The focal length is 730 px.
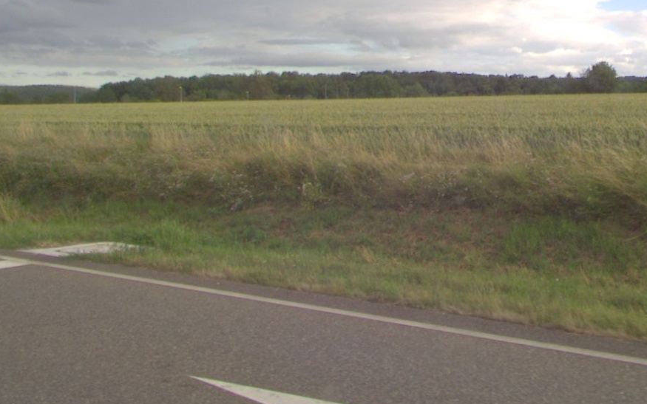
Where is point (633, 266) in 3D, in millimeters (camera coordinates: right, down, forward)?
(3723, 777, 8402)

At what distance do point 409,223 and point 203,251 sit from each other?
3100 mm

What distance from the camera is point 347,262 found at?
32.2ft

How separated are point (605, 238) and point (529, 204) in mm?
1408

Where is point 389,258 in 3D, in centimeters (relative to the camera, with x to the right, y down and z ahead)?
(93, 76, 1023)

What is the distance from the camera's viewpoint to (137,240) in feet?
37.9

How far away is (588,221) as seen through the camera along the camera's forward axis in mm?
9564

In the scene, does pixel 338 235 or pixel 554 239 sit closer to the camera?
pixel 554 239

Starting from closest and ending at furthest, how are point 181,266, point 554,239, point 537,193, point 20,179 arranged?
point 181,266 → point 554,239 → point 537,193 → point 20,179

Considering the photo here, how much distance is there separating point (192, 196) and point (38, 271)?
6.05 m

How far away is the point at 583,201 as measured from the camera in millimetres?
9629

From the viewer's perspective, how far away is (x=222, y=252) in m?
9.94

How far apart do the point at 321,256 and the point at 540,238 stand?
3.03 metres

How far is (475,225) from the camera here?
34.5ft

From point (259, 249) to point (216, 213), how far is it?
2796 millimetres

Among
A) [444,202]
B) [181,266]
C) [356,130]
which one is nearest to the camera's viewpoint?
[181,266]

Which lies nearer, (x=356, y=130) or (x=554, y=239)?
(x=554, y=239)

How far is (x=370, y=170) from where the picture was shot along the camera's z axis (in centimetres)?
1248

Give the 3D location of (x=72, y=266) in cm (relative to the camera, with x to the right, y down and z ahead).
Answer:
(-284, 69, 904)

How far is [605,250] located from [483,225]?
1.94 meters

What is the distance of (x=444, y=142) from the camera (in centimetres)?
1741

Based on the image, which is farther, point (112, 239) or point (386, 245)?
point (112, 239)

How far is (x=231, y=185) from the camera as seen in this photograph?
46.2 ft
